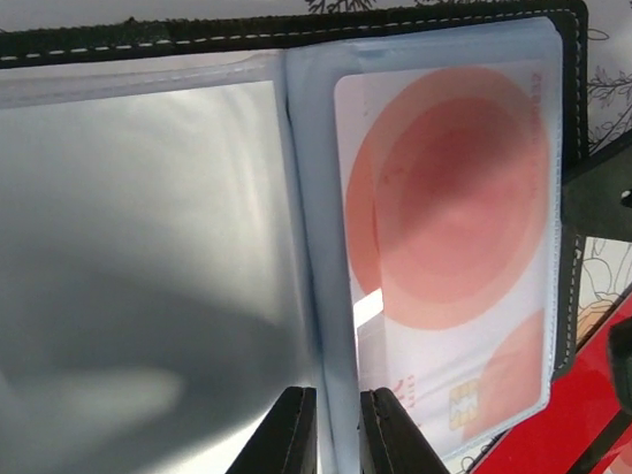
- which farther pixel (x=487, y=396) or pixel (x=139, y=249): pixel (x=487, y=396)
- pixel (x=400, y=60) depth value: 88 mm
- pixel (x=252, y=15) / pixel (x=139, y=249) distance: 46 mm
